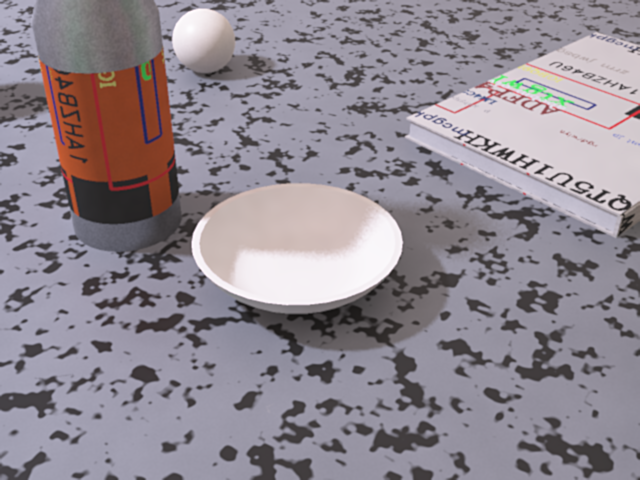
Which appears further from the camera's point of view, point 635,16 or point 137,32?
point 635,16

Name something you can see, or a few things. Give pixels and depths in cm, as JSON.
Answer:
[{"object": "bowl", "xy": [297, 247], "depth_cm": 36.2}, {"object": "book", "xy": [553, 131], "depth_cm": 43.6}]

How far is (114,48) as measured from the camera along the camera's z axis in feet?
1.025

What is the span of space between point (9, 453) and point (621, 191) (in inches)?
11.38

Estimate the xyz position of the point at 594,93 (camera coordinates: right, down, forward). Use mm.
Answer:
(161, -86, 475)

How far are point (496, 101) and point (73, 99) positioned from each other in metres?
0.247

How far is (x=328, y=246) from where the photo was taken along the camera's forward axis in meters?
0.362

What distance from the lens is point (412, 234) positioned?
378 mm

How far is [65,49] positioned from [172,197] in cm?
8.5

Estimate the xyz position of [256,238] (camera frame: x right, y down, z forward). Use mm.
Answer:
(-29, -1, 365)

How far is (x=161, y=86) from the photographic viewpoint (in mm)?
339

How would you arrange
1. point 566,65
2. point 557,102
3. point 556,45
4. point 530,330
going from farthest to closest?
point 556,45
point 566,65
point 557,102
point 530,330

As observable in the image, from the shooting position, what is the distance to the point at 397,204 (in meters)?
0.399

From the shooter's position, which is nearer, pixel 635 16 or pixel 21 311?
pixel 21 311

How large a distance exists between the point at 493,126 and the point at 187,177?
0.547 feet

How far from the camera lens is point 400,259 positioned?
36.2cm

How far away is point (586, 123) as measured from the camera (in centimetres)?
44.4

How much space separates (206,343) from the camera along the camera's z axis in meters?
0.316
